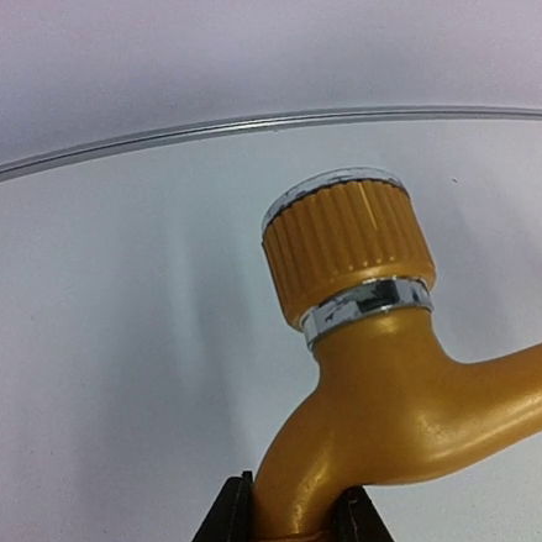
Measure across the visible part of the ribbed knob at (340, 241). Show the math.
Real size: about 3.2 cm
Endpoints: (269, 264), (415, 218)
Size in the image = sqrt((415 - 269)^2 + (264 - 218)^2) = 153 px
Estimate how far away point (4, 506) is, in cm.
21.1
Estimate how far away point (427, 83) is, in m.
0.460
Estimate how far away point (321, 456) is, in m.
0.075
